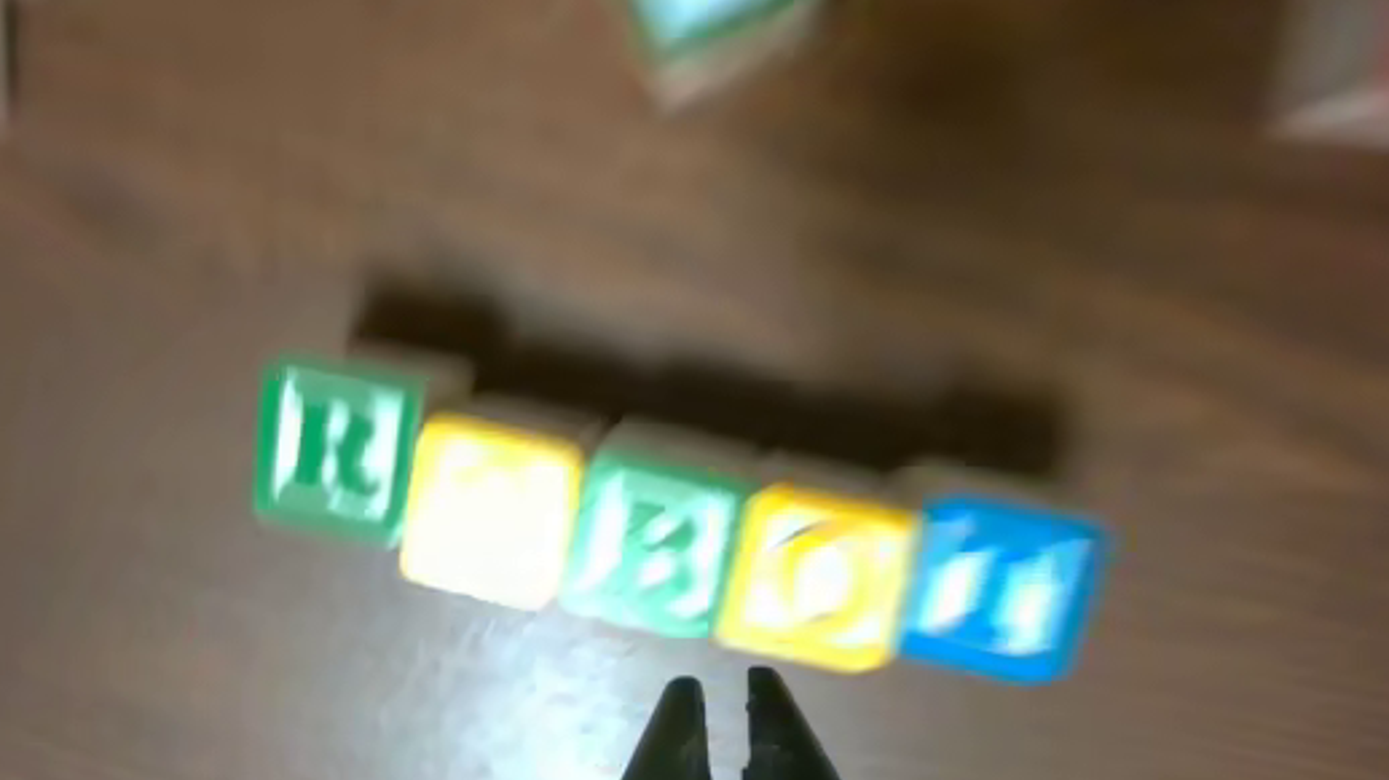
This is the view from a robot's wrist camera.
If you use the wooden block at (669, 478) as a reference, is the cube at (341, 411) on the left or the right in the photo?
left
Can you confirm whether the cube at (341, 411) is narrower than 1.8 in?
yes
